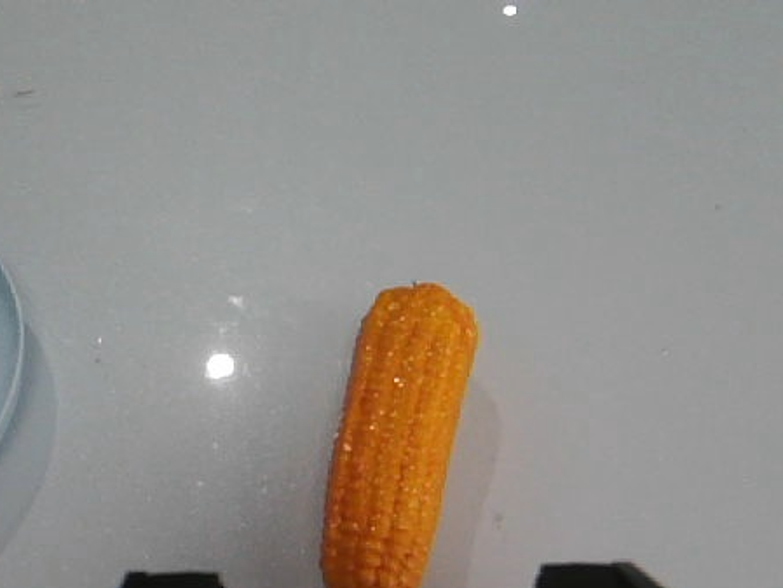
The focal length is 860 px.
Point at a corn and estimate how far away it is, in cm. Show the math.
Position in the image: (419, 339)
Opposite edges: (336, 448), (445, 472)
Span in the image = √((445 - 336)² + (472 - 448)²) = 112 px
Real span ≈ 3.9 cm
Depth = focal length × real span / span in the image = 860 × 3.9 / 112 = 29.9 cm
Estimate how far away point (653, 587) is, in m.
0.10
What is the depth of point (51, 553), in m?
0.33
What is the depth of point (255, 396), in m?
0.35
